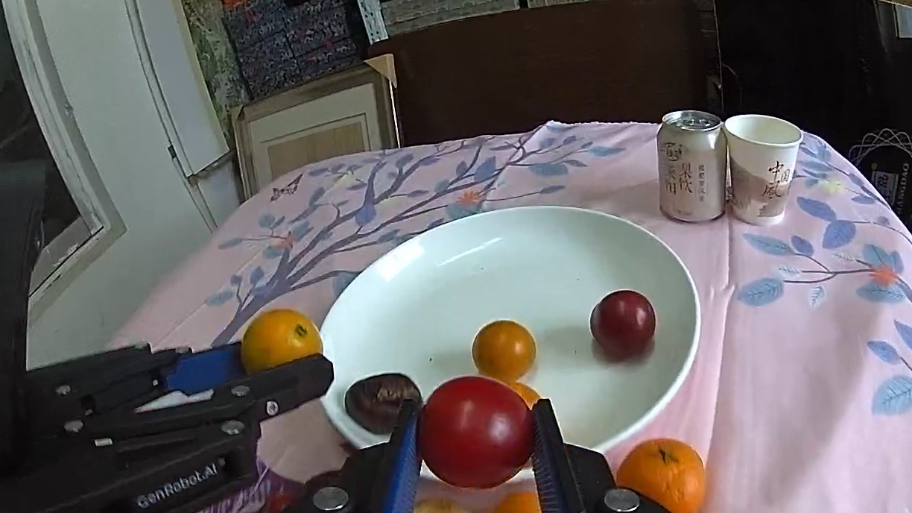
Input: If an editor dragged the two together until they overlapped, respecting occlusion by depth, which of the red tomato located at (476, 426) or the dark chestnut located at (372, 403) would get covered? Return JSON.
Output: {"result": "the dark chestnut"}
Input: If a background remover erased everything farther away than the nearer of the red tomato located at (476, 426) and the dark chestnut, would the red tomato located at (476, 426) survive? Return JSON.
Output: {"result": "yes"}
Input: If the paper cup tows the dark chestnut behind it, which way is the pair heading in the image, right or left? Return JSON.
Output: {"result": "right"}
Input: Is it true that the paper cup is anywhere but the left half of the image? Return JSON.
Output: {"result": "yes"}
